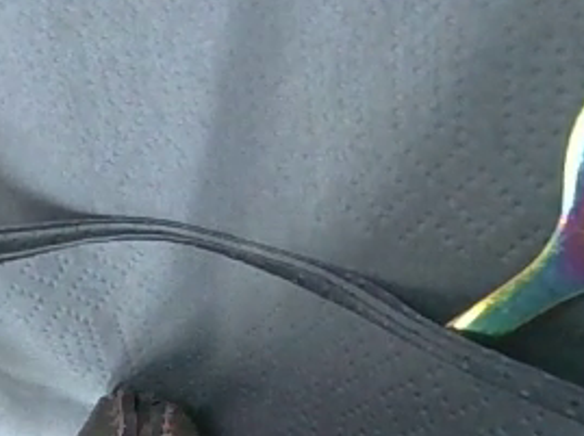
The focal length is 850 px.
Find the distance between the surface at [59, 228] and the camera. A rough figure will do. 14 centimetres
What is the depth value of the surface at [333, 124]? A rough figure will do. 10 centimetres
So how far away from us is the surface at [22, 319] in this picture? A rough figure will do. 15 centimetres
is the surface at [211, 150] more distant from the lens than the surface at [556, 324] yes
